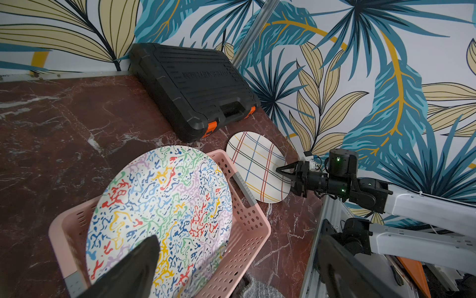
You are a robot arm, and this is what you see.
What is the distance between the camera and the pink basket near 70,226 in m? 0.216 meters.
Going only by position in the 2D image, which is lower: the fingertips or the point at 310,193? The fingertips.
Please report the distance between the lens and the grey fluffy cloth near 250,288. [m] 0.325 meters.
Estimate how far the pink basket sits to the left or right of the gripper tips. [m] Left 0.217 meters.
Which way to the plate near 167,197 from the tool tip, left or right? Left.
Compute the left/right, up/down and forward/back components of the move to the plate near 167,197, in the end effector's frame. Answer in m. Left 0.122 meters, down 0.115 meters and forward 0.163 meters.
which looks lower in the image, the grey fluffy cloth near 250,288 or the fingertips The grey fluffy cloth near 250,288.
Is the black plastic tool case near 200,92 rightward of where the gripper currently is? No.
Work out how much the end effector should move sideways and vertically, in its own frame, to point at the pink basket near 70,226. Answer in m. Left 0.217 meters and down 0.094 meters.
